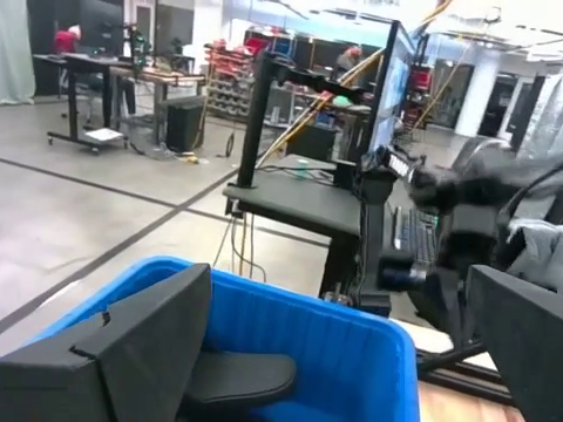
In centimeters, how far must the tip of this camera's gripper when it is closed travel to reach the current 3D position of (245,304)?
53.9

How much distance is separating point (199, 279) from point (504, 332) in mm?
75

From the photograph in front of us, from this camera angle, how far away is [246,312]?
2.061 feet

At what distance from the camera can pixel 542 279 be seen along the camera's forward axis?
4.372 feet

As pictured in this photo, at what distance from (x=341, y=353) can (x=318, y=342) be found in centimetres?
4.1

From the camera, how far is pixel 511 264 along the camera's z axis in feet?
4.814

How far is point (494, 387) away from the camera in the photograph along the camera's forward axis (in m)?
0.757

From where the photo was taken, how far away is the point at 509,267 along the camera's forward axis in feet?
4.805

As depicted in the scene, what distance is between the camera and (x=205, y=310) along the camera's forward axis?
0.336ft

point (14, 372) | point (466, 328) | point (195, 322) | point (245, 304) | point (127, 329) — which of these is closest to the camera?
point (14, 372)

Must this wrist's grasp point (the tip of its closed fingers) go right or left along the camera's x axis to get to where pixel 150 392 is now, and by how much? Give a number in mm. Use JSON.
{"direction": "left", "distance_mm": 43}

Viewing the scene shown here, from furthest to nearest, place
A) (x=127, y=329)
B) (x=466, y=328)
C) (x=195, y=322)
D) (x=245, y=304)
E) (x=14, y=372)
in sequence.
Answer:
(x=245, y=304) > (x=466, y=328) > (x=195, y=322) > (x=127, y=329) > (x=14, y=372)

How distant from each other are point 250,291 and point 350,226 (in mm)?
516

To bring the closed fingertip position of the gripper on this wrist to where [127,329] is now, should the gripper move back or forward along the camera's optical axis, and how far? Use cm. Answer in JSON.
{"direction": "back", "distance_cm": 4.0}

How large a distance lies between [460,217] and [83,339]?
1.504 ft

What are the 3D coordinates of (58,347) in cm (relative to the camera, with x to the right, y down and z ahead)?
(-3.6, 2.2, 6.3)

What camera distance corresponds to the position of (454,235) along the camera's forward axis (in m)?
0.439

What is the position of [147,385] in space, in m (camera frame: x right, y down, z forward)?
(-0.025, 0.033, 0.073)

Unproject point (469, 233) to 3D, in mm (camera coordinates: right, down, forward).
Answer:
(222, 27, 431)

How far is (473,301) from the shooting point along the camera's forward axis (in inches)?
3.90

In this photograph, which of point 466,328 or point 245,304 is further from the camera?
point 245,304

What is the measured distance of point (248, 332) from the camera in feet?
2.089

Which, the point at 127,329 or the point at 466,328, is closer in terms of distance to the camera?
the point at 127,329

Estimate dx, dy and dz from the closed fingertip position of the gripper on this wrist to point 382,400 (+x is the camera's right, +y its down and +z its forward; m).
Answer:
(0.133, 0.261, 0.440)

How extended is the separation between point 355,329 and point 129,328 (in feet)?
1.841

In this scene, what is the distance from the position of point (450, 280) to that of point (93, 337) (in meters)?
0.441

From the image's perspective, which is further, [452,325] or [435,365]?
[435,365]
